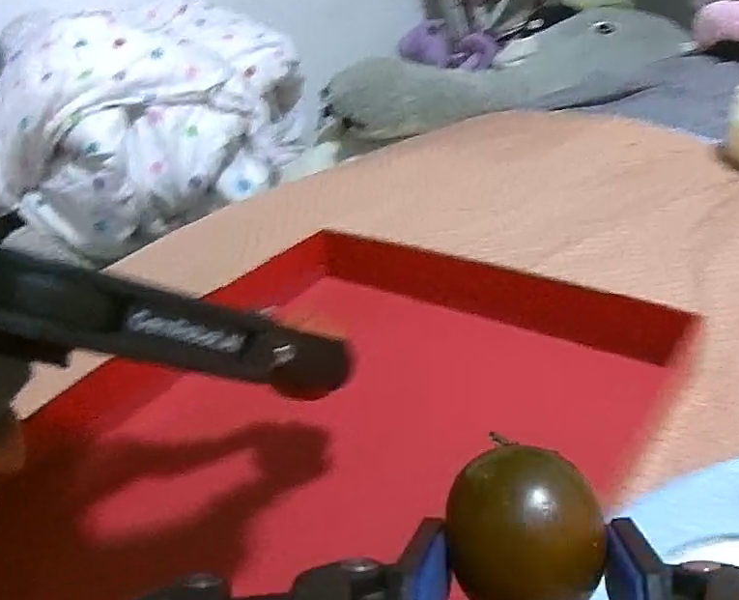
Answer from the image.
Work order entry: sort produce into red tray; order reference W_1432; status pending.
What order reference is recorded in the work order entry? The recorded order reference is W_1432.
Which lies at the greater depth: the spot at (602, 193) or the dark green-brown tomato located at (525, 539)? the spot at (602, 193)
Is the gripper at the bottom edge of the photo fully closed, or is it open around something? Open around an object.
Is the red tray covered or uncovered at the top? Uncovered at the top.
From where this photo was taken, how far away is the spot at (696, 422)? approximately 28.6 cm
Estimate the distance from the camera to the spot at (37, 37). approximately 91.1 cm
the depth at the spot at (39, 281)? approximately 15.7 cm
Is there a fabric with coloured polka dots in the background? Yes, there is.
